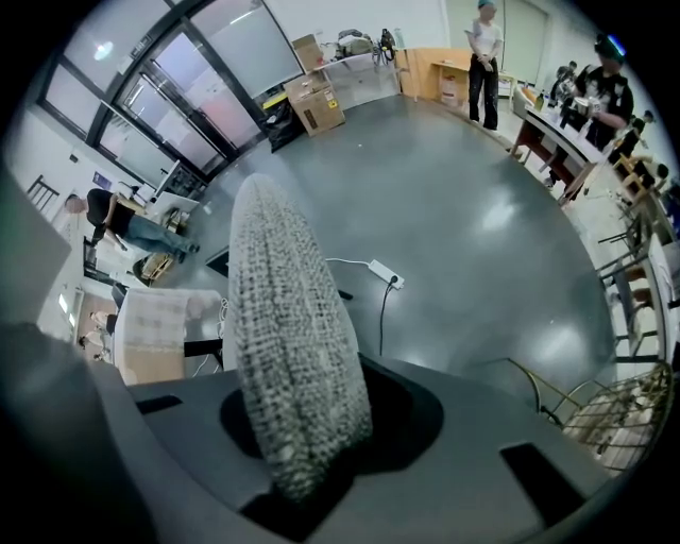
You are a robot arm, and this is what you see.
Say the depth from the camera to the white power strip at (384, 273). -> ~79.6 cm
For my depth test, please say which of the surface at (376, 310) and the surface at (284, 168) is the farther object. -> the surface at (284, 168)
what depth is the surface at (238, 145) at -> ~209.4 cm
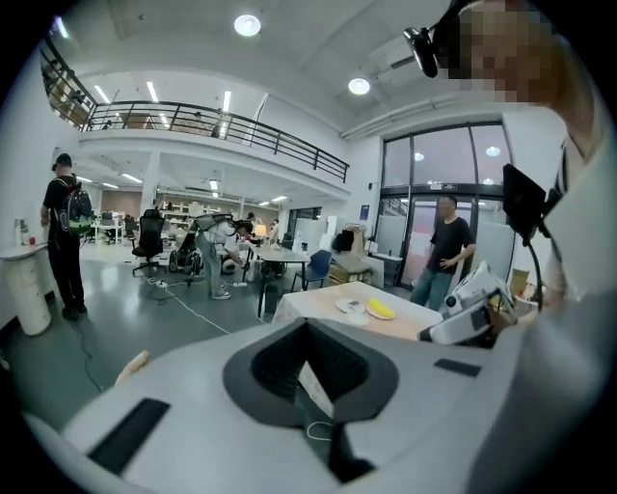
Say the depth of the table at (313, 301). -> ~75.1 cm
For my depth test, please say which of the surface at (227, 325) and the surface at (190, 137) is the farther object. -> the surface at (190, 137)
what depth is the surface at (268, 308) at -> ~174.7 cm
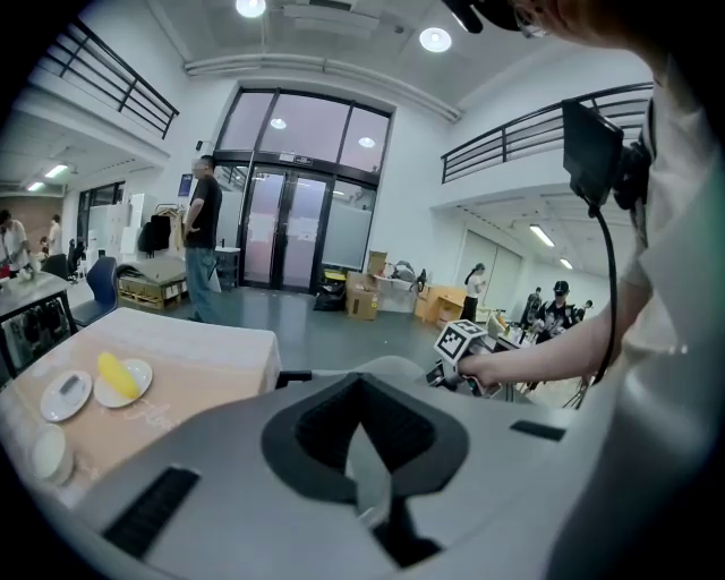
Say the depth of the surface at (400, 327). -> ~277.0 cm
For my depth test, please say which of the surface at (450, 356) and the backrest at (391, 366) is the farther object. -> the backrest at (391, 366)
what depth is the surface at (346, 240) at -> ~344.1 cm
